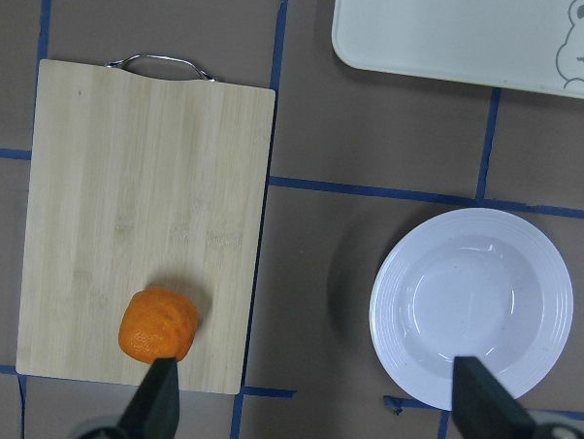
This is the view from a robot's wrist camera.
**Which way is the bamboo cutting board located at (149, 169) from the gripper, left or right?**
left

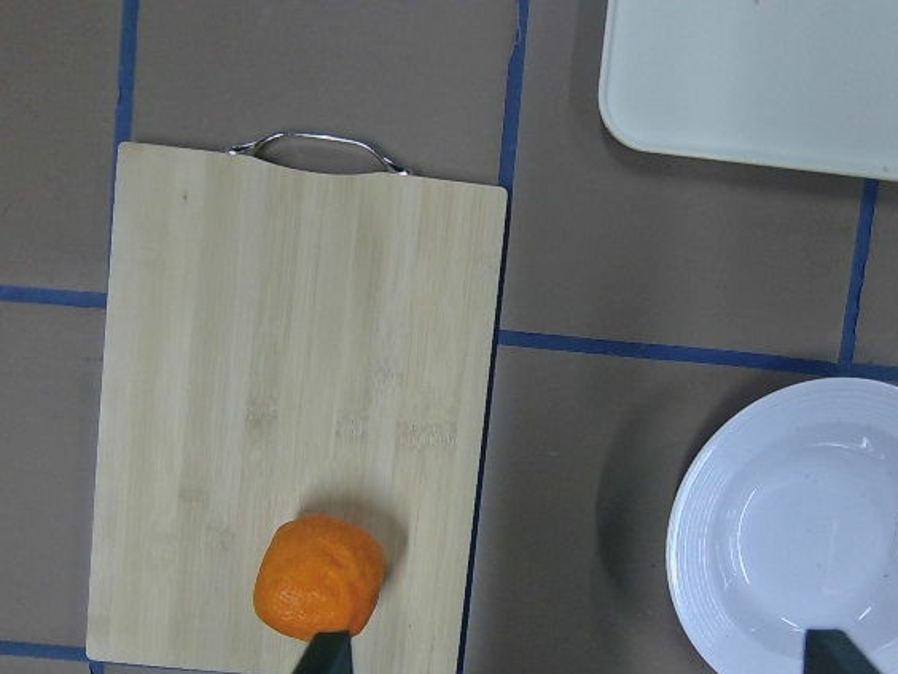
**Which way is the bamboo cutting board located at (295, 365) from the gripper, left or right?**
left

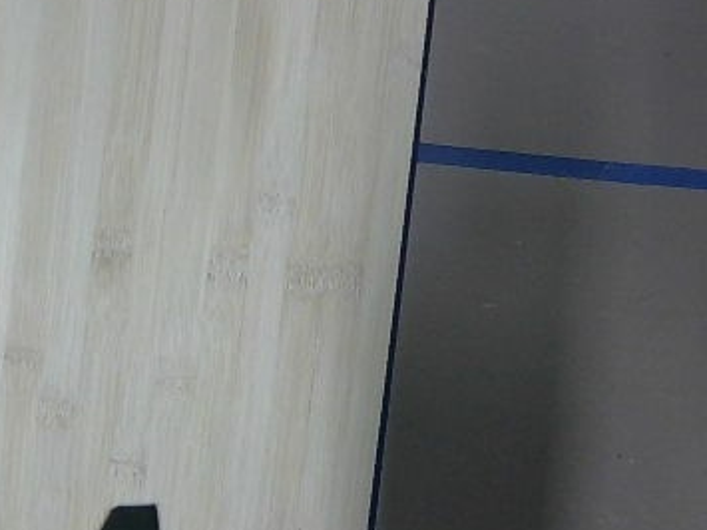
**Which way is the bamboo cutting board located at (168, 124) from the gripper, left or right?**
left

